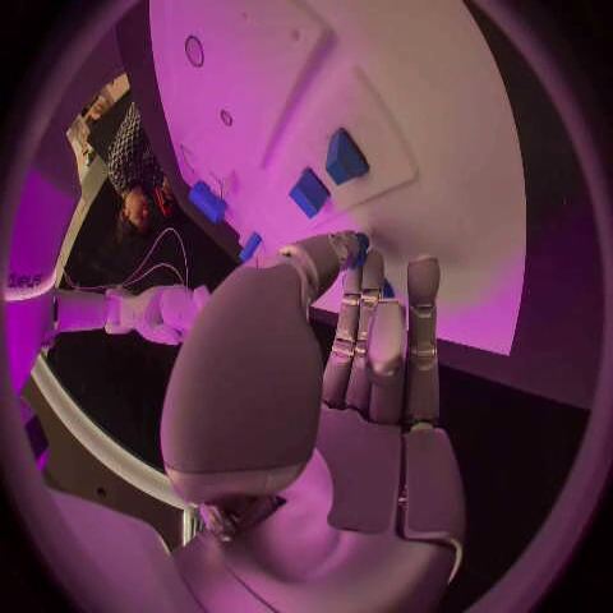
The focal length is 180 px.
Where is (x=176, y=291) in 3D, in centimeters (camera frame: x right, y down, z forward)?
(-29.0, -2.3, 31.6)

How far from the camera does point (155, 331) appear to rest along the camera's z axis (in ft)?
0.980

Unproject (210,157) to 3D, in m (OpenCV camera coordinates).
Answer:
(-0.105, -0.127, 0.142)

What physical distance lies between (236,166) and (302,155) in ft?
0.297

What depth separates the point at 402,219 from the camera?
0.095 m

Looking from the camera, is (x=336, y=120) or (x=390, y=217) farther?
(x=390, y=217)

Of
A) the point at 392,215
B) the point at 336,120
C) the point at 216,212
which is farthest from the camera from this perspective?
the point at 216,212

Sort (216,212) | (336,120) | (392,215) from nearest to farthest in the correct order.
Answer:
(336,120), (392,215), (216,212)

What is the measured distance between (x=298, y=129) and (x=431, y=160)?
77mm

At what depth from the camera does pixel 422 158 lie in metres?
0.061

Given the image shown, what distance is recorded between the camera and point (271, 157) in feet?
0.386

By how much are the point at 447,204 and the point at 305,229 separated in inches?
5.09

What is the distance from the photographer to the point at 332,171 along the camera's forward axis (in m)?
0.074

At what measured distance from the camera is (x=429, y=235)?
0.292ft

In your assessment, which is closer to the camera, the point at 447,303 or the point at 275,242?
the point at 447,303

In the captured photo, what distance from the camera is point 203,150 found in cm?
13.5

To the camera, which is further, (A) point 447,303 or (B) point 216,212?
(B) point 216,212

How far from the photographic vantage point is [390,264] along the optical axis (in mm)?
134

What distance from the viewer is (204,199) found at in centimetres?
21.9

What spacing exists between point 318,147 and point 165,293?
15.53 inches

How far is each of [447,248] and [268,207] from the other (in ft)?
0.563

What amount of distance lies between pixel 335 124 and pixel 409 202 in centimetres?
5.4

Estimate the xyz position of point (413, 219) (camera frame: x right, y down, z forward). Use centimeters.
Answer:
(6.5, -4.2, 9.0)
